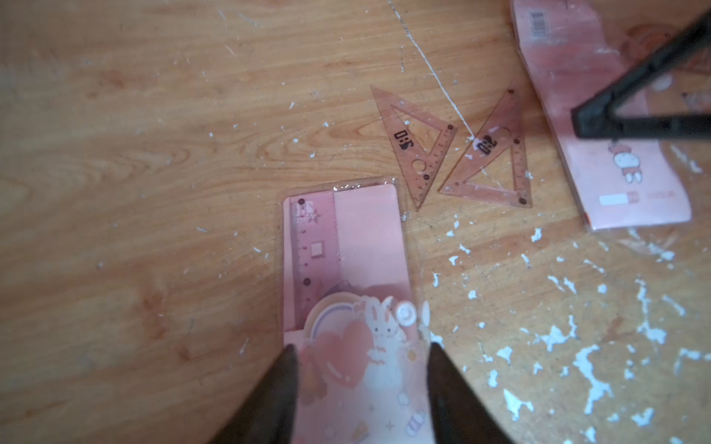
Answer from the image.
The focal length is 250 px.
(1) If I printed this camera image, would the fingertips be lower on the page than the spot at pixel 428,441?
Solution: no
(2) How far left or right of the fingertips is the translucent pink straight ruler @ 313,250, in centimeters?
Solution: left by 2.9
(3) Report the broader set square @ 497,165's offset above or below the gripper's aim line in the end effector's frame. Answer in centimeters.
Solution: up by 3.4
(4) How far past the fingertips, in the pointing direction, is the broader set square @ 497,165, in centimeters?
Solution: 12.2
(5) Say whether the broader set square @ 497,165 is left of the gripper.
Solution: no
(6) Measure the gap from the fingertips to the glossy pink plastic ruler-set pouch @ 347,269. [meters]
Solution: 0.067
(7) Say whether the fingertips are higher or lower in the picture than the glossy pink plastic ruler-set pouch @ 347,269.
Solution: lower
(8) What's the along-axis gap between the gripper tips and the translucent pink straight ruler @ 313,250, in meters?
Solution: 0.073
